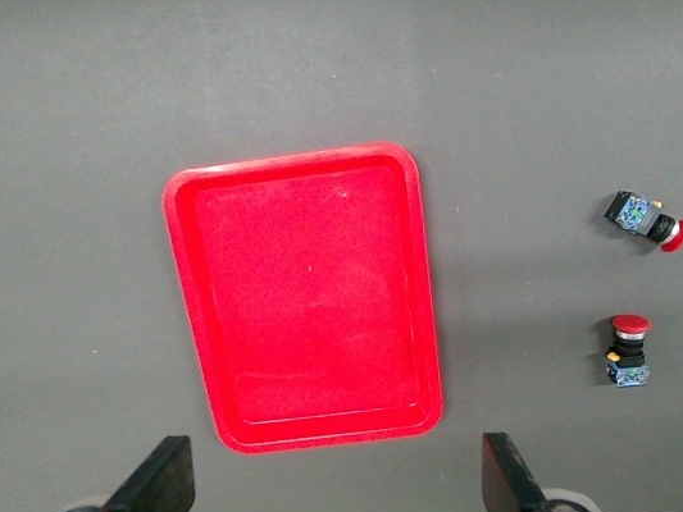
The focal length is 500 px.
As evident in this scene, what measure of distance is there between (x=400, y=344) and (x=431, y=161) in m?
0.21

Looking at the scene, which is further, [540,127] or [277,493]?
[277,493]

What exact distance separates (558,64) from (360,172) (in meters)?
0.23

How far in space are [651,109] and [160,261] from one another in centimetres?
54.9

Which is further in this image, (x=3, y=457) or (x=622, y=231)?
(x=3, y=457)

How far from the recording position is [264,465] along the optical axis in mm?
615

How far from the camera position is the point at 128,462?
625 mm

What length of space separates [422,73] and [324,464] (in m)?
0.47

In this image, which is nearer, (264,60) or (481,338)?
(264,60)

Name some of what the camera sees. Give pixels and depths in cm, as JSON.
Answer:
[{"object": "red tray", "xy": [303, 293], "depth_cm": 56.2}]

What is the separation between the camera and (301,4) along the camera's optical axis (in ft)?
1.64

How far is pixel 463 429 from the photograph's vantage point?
23.24 inches

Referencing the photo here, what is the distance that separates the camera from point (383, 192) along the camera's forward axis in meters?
0.53

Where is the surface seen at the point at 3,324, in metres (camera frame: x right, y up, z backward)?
(-0.391, -0.080, -0.591)

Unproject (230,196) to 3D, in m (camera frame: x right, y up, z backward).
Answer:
(-0.119, 0.063, -0.543)

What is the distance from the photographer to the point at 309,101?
1.702ft

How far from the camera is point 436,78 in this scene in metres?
0.51

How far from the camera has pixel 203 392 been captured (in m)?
0.60
